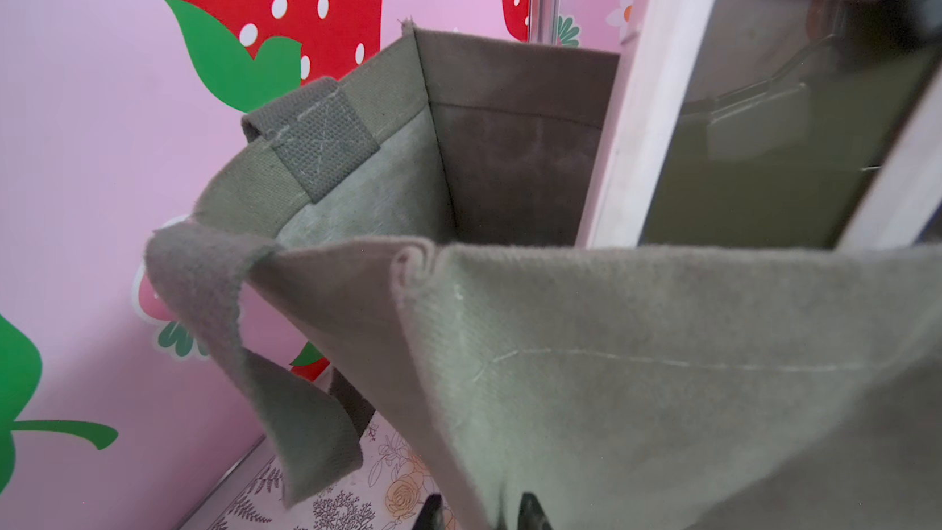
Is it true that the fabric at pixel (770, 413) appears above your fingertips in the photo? Yes.
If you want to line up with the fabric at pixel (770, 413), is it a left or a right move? My answer: right.
